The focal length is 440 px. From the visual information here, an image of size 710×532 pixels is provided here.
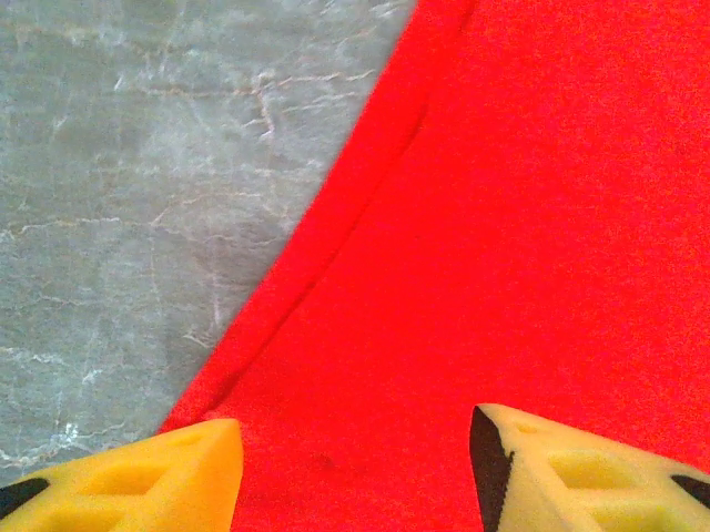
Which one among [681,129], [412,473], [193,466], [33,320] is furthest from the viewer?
[681,129]

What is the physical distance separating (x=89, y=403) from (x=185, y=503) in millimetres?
93

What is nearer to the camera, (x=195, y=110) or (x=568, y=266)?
(x=195, y=110)

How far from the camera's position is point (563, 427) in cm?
7.9

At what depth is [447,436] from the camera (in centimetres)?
16.2

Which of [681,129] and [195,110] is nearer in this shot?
[195,110]

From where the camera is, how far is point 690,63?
186mm

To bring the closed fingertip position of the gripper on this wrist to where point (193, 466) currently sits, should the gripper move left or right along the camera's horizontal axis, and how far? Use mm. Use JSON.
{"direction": "left", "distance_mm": 26}

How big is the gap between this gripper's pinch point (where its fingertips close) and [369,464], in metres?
0.071

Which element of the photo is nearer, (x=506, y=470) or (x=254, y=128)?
(x=506, y=470)

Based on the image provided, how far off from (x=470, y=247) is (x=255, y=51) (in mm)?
103

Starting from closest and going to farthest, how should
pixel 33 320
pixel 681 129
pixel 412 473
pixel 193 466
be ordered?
1. pixel 193 466
2. pixel 33 320
3. pixel 412 473
4. pixel 681 129

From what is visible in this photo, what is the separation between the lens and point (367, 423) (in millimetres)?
154

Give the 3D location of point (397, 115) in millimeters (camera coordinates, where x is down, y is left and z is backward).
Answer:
(-55, -17, -158)

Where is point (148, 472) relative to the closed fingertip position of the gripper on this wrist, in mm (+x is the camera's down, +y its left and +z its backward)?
(-1, 34, 22)

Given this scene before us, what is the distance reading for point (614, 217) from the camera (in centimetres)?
17.8

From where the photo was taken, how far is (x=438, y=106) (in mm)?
161

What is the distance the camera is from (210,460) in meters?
0.075

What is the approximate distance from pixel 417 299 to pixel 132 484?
10.8 centimetres

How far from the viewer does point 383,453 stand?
15.6 centimetres

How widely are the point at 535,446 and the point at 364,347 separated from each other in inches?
3.36

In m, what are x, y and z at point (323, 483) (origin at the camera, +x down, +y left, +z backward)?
(0.075, 0.009, -0.150)

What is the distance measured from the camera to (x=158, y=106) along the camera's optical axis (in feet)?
0.459

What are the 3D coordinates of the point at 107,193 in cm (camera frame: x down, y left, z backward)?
(-2.3, 7.7, -13.7)

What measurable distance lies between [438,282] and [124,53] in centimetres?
12.9

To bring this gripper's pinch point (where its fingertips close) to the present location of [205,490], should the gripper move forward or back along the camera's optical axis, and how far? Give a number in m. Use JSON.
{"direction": "back", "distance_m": 0.020}

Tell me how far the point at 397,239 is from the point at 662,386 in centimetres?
13.5
